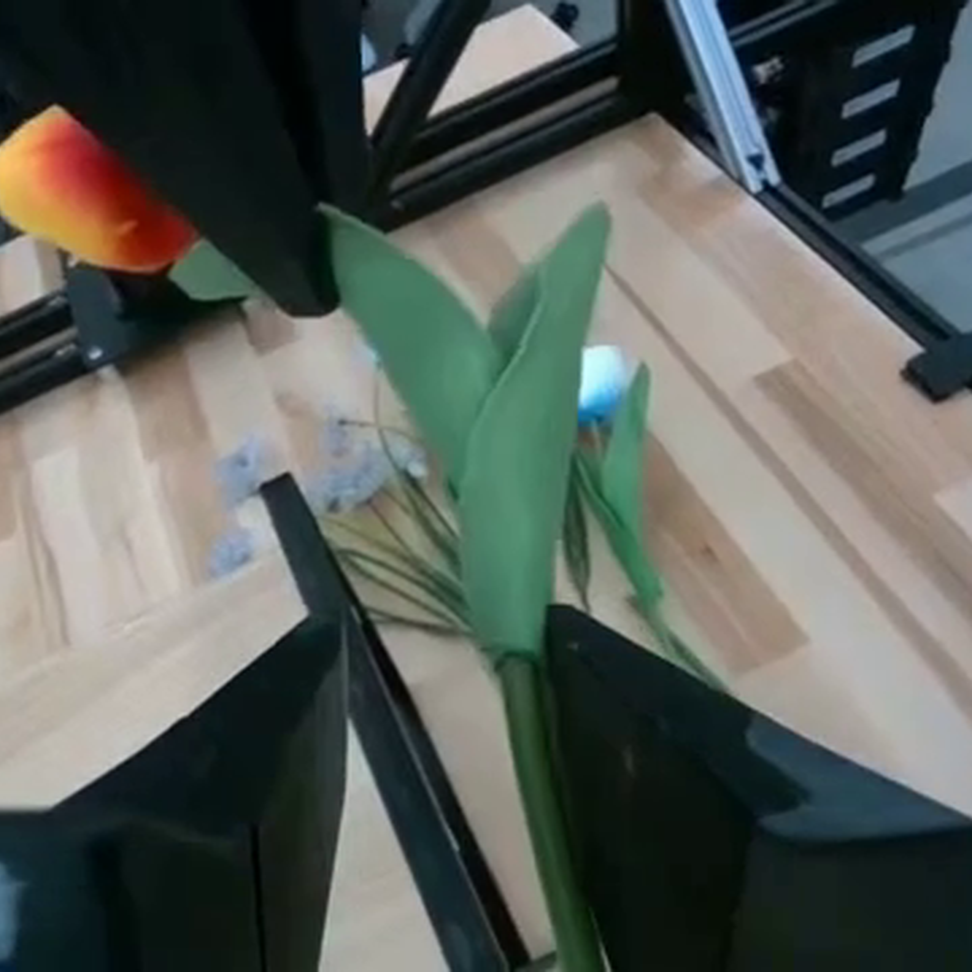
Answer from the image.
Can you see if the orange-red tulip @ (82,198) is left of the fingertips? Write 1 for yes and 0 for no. 1
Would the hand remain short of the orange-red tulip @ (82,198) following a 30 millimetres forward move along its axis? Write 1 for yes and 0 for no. 1
